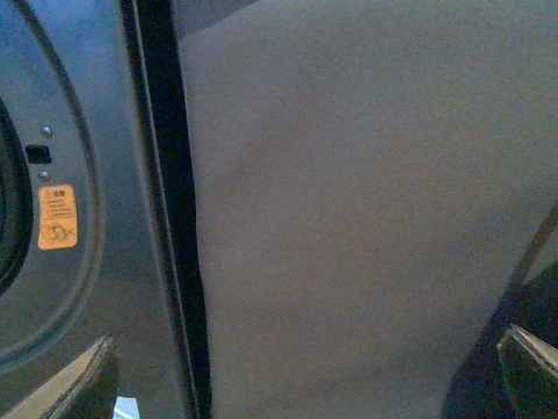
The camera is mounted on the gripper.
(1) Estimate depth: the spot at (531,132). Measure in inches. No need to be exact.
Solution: Somewhere near 14 inches.
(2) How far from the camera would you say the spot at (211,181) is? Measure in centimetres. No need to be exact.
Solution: The depth is 39 centimetres.
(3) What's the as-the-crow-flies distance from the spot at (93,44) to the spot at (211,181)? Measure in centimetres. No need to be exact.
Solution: Around 13 centimetres, point to point.
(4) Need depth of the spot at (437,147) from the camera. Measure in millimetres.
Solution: It's roughly 355 millimetres from the lens.
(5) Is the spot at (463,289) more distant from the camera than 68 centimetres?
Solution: No
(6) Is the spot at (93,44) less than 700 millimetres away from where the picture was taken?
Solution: Yes
